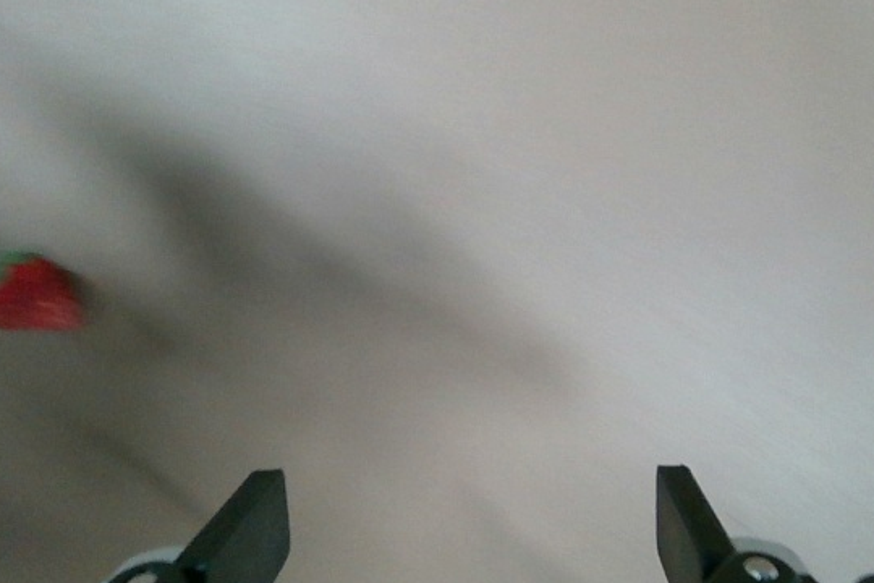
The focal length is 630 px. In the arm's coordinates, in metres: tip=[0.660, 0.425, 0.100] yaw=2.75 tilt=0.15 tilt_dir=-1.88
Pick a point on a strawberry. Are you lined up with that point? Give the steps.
Strawberry: at (31, 293)
Going straight down, the gripper lands at: (488, 401)
Error right in the image ≈ -0.181 m
Error up in the image ≈ 0.048 m
Image right, in the arm's axes = (cos(yaw), sin(yaw)) = (cos(2.75), sin(2.75)) = (-0.924, 0.382)
Image up, in the arm's axes = (-sin(yaw), cos(yaw)) = (-0.382, -0.924)
Move = error right · image right + error up · image up = -0.181 · (-0.924, 0.382) + 0.048 · (-0.382, -0.924) = (0.149, -0.113) m
Target = tip + move = (0.660, 0.425) + (0.149, -0.113) = (0.809, 0.312) m
Length of the move = √(0.149² + (-0.113)²) = 0.187 m
Lined up (within 0.02 m)? 0.187 ≥ 0.02, so no
